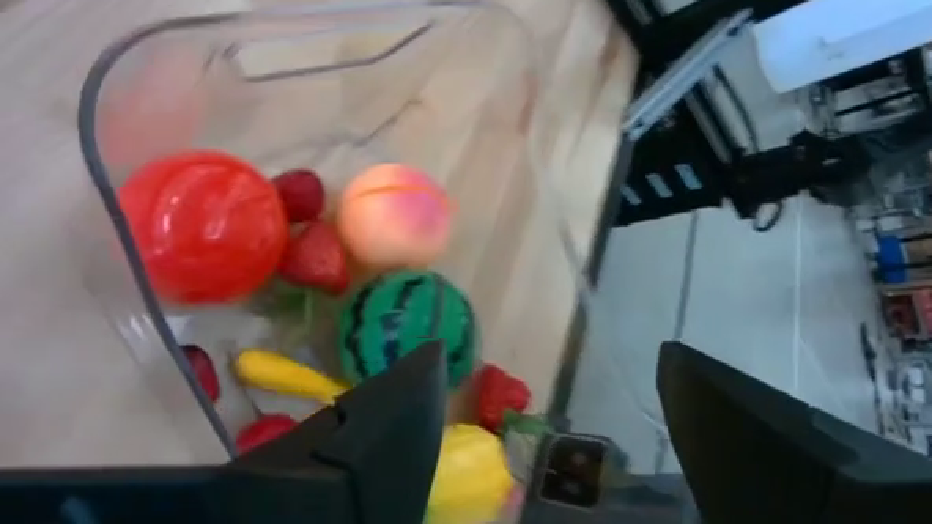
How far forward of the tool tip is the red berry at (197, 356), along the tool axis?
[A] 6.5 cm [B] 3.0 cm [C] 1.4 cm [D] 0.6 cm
[A]

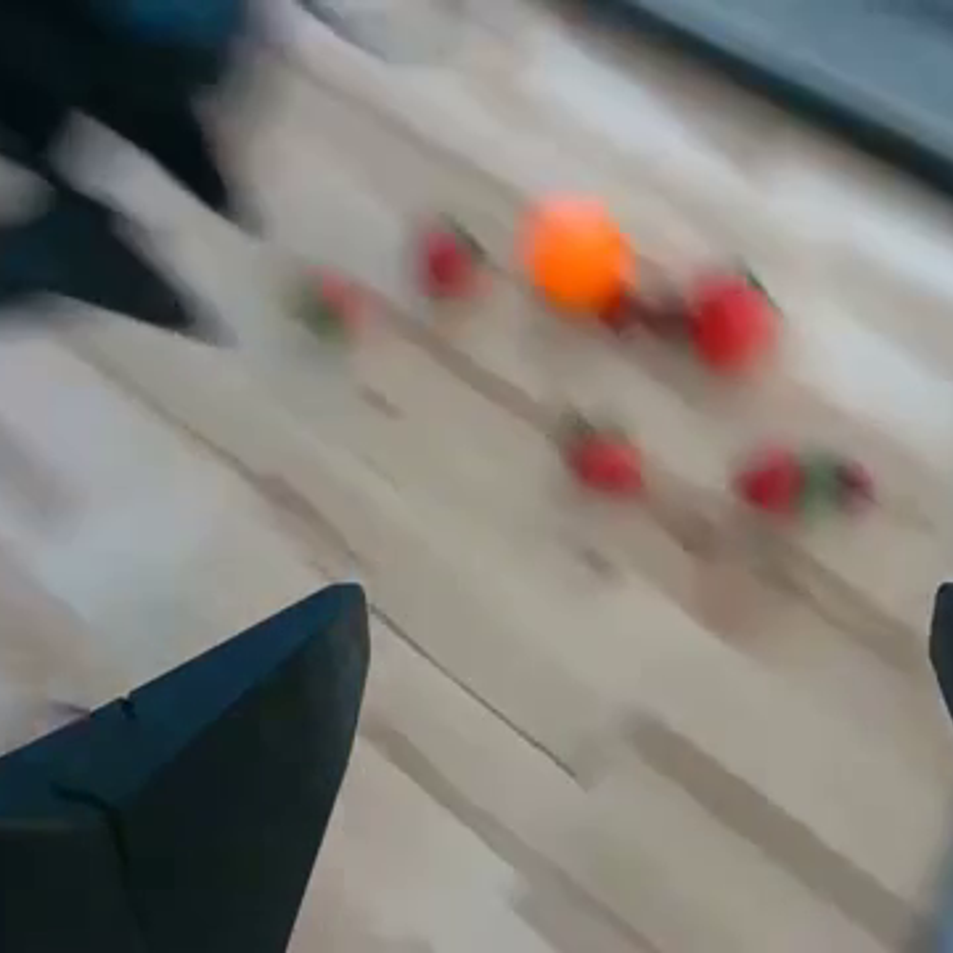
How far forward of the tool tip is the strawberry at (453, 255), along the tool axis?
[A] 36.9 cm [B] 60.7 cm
[A]

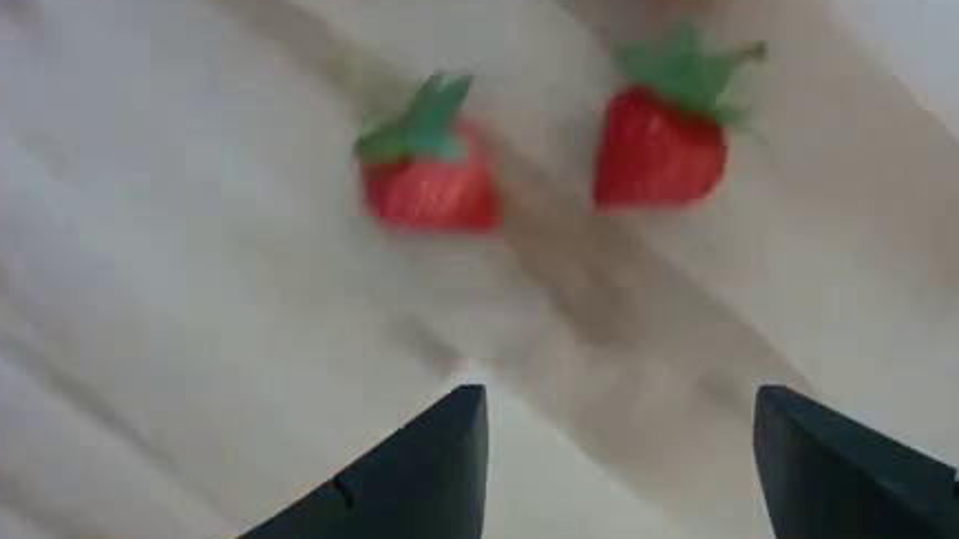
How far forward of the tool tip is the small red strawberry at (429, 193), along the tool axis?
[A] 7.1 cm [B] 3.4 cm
[A]

